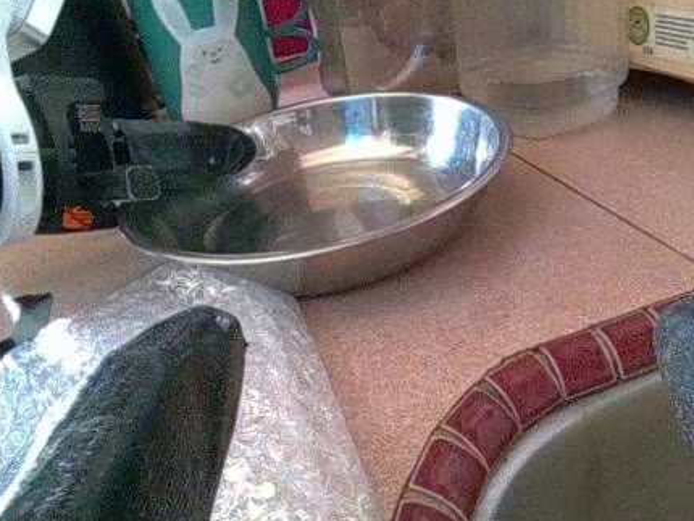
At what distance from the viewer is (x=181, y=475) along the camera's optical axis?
2.92 inches

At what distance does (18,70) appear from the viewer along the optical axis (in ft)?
1.274

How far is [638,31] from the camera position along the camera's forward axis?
0.333 metres

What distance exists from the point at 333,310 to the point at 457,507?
0.092m

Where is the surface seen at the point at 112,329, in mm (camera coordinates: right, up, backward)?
(-74, -22, -214)

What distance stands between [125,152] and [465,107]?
146mm

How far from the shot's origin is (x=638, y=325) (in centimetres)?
19.3

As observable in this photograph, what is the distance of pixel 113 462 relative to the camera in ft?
0.204

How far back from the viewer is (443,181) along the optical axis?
29.7cm

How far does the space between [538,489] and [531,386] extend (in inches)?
1.13

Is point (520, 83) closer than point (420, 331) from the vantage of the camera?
No

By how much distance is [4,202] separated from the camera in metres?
0.240

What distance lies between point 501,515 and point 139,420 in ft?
0.402

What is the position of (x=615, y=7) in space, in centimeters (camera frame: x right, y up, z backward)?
(13.8, 13.0, -32.8)

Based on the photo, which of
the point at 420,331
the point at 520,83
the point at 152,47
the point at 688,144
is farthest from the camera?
the point at 152,47

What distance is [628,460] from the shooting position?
193 mm

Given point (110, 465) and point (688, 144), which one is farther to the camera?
point (688, 144)

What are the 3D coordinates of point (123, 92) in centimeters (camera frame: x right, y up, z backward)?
(-14.3, 10.7, -43.9)

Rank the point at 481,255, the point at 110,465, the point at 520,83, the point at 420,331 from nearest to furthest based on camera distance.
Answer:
the point at 110,465
the point at 420,331
the point at 481,255
the point at 520,83

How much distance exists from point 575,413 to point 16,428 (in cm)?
15.3

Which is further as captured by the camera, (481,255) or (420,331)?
(481,255)

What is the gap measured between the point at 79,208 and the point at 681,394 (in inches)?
8.75

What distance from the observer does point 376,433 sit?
0.555ft
